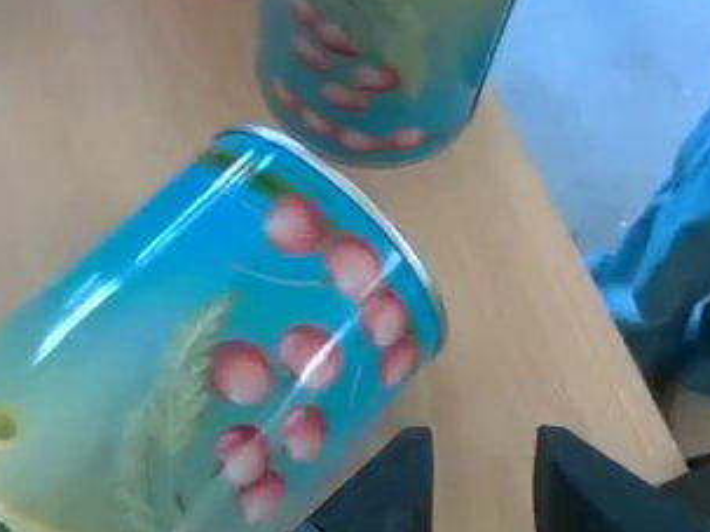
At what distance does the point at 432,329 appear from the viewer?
147 millimetres

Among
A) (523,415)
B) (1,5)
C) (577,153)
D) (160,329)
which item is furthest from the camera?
(577,153)

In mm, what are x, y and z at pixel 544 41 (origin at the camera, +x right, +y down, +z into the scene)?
(355, -416, 1423)

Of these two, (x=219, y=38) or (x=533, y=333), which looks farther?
(x=219, y=38)

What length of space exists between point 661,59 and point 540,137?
1.068 ft

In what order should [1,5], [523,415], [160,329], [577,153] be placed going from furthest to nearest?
[577,153]
[1,5]
[523,415]
[160,329]

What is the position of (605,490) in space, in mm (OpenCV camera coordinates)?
(27, 24, 79)

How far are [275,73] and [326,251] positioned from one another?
0.082 metres

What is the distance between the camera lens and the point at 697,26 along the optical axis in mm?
1481

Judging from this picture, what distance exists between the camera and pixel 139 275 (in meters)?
0.127

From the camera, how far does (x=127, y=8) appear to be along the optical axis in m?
0.231

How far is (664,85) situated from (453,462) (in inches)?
55.23

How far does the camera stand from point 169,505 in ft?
0.396

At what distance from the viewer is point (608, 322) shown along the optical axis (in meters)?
0.205

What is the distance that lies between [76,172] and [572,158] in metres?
1.216

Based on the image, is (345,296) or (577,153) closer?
(345,296)

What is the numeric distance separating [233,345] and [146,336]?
14mm

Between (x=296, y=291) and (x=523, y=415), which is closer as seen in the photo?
(x=296, y=291)

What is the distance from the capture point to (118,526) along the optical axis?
0.116 meters

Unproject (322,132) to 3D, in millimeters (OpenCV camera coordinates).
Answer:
(-8, -35, 204)

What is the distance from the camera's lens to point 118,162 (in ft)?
0.692

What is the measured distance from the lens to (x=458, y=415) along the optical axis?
0.190 meters

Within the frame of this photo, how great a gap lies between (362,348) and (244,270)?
0.025m
